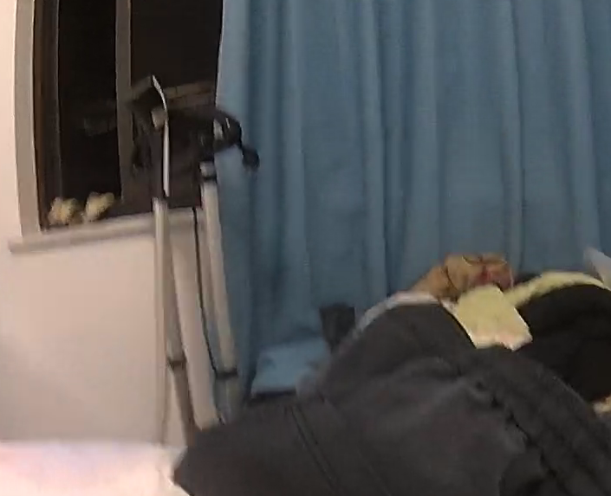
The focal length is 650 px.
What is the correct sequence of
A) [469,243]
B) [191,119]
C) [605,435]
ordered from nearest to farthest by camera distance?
1. [605,435]
2. [191,119]
3. [469,243]

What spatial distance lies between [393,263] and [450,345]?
1.09m

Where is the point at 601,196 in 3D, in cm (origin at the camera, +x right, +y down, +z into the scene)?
(70.5, -14.3, 144.6)

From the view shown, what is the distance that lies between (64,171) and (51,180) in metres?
0.05

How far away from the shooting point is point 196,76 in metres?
1.75

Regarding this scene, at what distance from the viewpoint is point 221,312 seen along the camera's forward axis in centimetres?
130.2

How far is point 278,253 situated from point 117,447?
0.97m

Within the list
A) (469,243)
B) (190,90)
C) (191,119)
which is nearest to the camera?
(191,119)

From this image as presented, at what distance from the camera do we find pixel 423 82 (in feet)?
4.86

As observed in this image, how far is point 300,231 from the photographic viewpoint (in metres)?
1.55

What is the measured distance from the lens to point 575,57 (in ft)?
4.58

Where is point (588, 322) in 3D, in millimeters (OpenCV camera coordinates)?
(507, 126, 1079)

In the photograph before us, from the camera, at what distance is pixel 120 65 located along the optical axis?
5.859 feet

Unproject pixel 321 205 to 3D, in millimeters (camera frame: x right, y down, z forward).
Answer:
(38, -103, 1563)

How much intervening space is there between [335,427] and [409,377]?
6.6 cm

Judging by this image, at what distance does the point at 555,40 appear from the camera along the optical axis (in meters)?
1.42

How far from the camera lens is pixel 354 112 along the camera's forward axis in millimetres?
1529

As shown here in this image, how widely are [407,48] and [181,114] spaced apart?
559 mm

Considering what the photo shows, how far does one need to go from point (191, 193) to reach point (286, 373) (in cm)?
43.9

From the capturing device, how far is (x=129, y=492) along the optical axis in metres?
0.55

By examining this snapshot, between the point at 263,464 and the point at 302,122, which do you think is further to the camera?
the point at 302,122

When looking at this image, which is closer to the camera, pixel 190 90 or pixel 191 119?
pixel 191 119

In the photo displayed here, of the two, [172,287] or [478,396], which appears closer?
[478,396]
